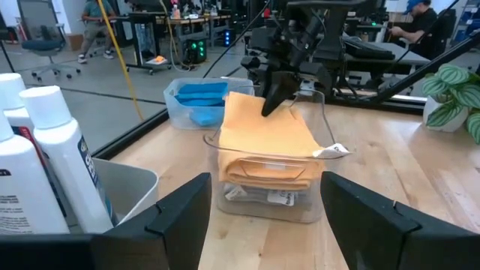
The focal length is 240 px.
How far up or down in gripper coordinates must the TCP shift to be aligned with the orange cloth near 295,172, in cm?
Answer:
Shift 7.5 cm down.
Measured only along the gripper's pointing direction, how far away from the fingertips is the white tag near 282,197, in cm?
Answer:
The white tag near 282,197: 16.5 cm.
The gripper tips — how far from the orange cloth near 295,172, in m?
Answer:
0.173 m in a straight line.
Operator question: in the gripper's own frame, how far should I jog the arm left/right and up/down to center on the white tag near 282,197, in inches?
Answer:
Go 1.6 in to the right and 4.7 in down.
